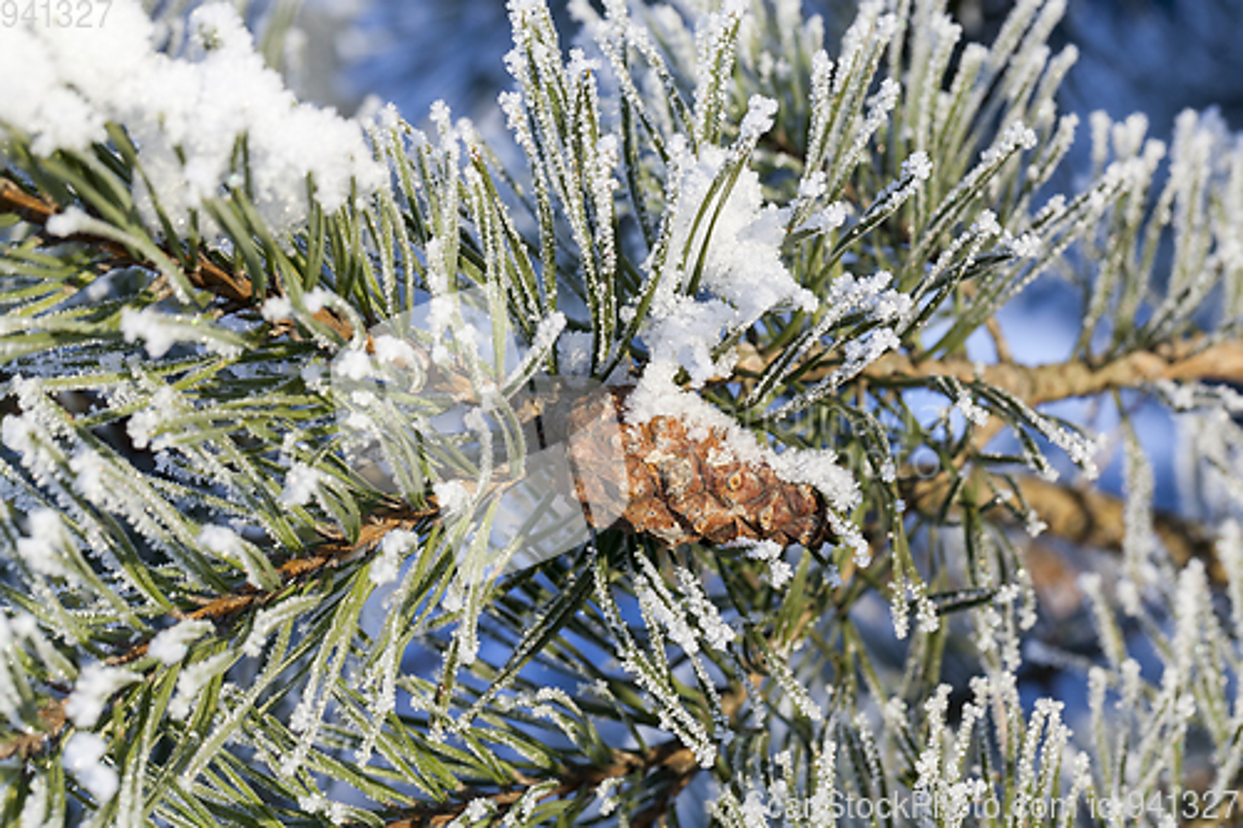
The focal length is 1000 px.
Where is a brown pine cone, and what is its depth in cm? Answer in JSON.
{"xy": [682, 483], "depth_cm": 15.5}
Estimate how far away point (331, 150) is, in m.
0.13
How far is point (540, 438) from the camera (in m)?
0.16
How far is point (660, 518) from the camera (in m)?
0.16
